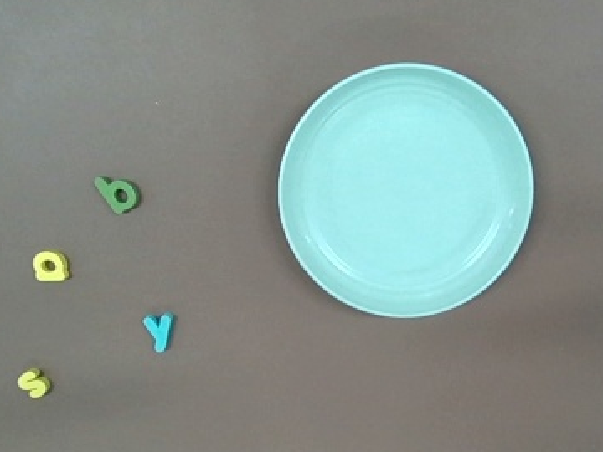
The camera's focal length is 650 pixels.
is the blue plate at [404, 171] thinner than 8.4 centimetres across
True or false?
False
